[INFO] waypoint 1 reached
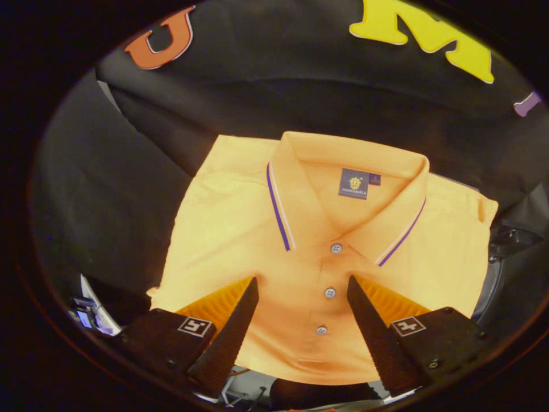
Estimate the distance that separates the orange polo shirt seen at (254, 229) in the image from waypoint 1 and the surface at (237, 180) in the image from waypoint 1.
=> About 5.8 centimeters
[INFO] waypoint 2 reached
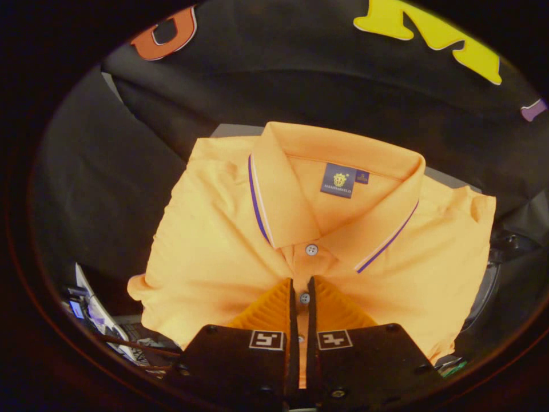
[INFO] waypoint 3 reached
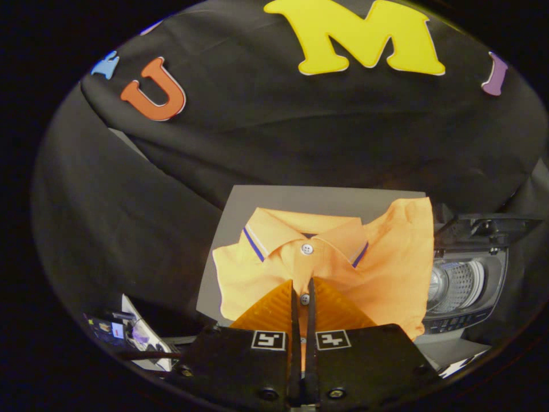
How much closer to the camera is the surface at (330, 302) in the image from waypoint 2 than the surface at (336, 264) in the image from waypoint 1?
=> 3.4 centimeters
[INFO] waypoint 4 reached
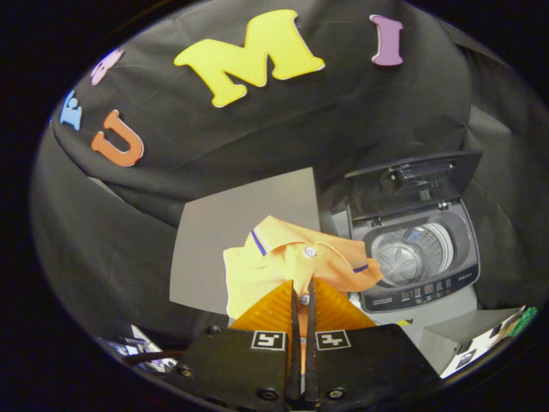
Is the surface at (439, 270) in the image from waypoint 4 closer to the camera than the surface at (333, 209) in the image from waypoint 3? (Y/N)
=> N
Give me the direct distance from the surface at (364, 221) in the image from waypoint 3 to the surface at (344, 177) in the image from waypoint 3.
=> About 51.8 centimeters
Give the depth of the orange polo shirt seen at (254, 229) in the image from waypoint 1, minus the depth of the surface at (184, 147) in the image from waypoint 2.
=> -70.7 centimeters
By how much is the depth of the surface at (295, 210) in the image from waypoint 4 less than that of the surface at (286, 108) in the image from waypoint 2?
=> 17.9 centimeters
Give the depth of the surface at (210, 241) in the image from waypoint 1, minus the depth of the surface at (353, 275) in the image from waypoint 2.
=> 3.4 centimeters
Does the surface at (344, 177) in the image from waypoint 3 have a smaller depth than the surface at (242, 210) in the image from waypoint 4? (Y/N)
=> N
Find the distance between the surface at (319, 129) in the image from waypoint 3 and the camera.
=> About 48.3 centimeters
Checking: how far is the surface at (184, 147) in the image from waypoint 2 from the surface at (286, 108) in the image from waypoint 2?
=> About 64.4 centimeters
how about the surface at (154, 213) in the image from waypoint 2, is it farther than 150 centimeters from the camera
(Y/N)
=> N
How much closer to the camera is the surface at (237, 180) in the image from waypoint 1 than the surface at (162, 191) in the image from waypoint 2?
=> 62.7 centimeters
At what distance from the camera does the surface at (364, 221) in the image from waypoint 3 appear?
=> About 22.9 centimeters
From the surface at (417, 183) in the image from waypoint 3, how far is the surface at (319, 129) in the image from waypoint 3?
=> About 51.2 centimeters
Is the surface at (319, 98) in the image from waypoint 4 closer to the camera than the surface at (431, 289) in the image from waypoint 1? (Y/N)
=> N
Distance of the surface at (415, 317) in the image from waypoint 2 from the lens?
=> About 8.8 centimeters
